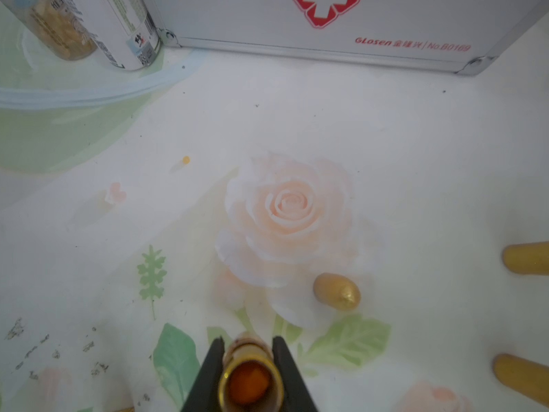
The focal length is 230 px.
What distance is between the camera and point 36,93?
0.603 ft

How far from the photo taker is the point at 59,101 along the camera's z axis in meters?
0.183

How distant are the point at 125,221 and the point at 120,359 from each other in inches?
3.55

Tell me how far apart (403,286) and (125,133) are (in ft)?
0.771

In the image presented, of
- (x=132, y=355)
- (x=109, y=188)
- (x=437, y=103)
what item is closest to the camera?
(x=132, y=355)

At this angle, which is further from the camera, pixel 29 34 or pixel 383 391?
pixel 29 34

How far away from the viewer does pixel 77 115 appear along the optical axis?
0.594 feet

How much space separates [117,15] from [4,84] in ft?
0.462

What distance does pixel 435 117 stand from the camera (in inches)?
7.52

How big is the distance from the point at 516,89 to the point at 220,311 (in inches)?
10.44

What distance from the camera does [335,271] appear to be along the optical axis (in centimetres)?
16.4

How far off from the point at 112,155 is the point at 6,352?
6.07 inches

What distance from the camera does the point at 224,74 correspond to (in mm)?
193

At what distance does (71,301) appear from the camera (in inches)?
5.92

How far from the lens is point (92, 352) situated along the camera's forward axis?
0.473 ft

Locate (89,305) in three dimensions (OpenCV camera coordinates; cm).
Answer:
(-13.5, 6.7, 15.0)

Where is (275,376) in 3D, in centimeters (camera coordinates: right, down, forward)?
(0.0, 4.7, 6.8)

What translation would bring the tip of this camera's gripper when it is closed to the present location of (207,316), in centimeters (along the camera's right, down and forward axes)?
(-3.6, 1.7, 6.1)

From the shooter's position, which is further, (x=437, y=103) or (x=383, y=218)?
(x=437, y=103)

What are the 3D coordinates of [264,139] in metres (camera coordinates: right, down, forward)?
(-0.009, -0.048, 0.182)

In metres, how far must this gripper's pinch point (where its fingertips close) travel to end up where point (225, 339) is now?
0.069

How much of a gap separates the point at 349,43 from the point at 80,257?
25.1cm

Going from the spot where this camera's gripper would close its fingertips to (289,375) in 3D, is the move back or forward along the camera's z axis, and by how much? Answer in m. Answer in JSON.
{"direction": "back", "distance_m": 0.022}

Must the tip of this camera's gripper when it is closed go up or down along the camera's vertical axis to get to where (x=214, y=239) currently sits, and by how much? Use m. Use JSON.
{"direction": "up", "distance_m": 0.031}

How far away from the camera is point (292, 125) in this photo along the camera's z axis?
18.5 centimetres

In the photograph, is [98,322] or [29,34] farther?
[29,34]

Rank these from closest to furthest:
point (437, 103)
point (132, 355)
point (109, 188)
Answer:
point (132, 355), point (109, 188), point (437, 103)
